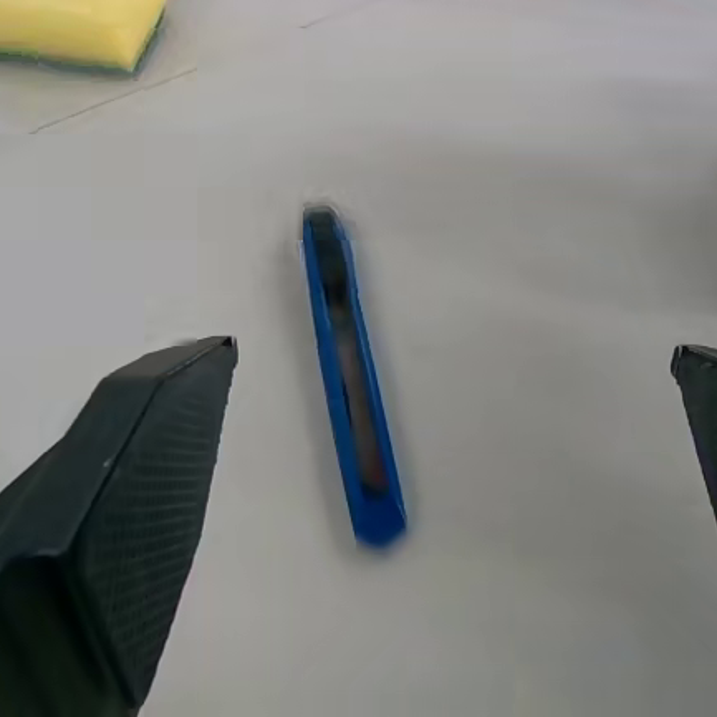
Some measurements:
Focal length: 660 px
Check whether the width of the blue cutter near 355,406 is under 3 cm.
yes
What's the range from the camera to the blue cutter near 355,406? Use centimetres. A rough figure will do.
17 cm
